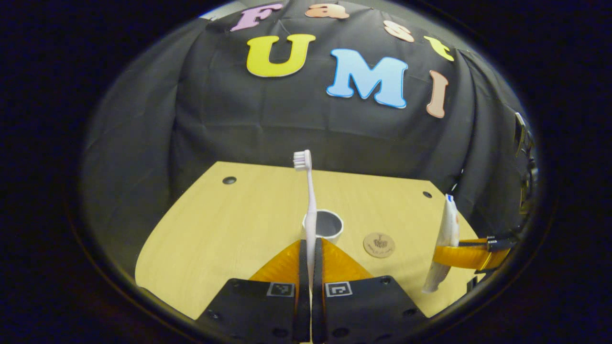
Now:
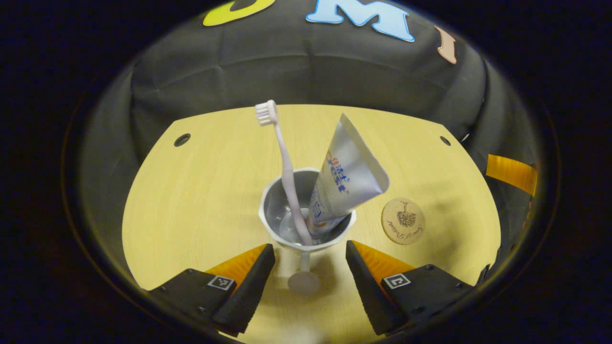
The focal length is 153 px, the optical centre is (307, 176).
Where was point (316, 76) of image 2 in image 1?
[330, 150]
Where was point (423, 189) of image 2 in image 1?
[395, 227]
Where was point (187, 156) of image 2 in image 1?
[234, 196]
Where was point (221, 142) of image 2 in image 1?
[264, 189]
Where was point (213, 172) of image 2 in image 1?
[260, 206]
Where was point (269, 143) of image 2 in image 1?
[298, 195]
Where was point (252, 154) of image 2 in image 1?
[287, 200]
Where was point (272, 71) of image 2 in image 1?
[301, 143]
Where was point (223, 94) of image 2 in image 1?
[263, 152]
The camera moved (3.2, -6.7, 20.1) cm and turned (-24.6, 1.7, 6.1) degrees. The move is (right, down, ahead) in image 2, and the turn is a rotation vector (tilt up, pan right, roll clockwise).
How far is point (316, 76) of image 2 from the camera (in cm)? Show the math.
In image 1: (330, 150)
Lens distortion: too large to triangulate
Depth by eye ~ 40.0 cm
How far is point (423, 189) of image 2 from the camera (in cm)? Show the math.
In image 1: (395, 227)
Lens distortion: too large to triangulate
Depth by eye ~ 27.4 cm
